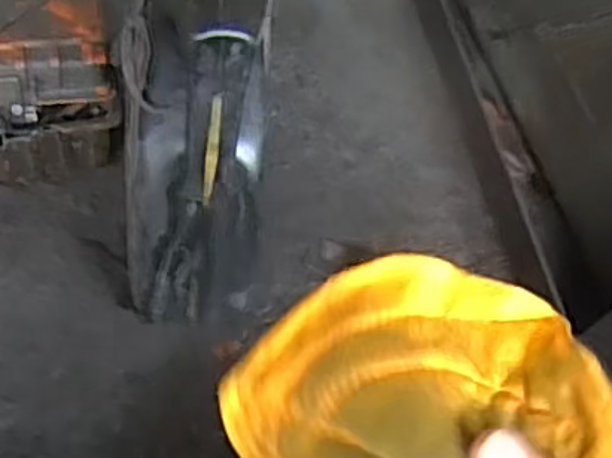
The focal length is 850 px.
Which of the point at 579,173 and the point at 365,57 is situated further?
the point at 365,57

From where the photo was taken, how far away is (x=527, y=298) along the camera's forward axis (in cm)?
28.7

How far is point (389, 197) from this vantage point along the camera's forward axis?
0.883m

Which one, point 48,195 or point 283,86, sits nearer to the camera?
point 48,195

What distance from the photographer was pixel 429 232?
86.9cm

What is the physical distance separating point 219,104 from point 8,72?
27.8 centimetres

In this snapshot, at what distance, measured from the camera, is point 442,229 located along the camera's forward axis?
874 millimetres

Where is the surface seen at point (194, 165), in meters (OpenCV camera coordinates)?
(-0.078, -0.044, 0.584)

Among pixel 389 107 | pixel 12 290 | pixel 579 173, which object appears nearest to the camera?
pixel 12 290

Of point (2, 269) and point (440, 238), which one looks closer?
point (2, 269)

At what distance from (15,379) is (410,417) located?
536mm

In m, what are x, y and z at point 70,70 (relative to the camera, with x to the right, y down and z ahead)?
(-0.210, -0.141, 0.740)

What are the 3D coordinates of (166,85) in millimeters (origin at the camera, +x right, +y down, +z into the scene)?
(-103, -104, 611)

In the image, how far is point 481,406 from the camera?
0.276 m

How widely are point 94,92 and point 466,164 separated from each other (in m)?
0.395

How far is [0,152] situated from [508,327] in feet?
2.013

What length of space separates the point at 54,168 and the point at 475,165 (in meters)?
0.435

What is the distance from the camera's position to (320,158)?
900mm

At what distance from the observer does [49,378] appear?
0.720 meters

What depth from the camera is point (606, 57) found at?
3.239 ft

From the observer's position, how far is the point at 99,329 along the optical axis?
0.752 meters

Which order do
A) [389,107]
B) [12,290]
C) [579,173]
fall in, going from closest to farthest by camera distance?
[12,290] < [579,173] < [389,107]
